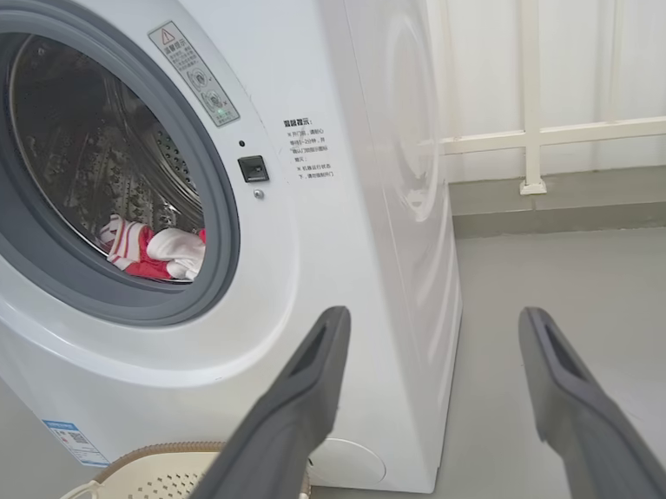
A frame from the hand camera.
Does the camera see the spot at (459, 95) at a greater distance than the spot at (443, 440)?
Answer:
Yes
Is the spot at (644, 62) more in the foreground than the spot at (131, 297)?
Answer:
No
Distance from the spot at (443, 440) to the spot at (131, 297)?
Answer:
0.452 m
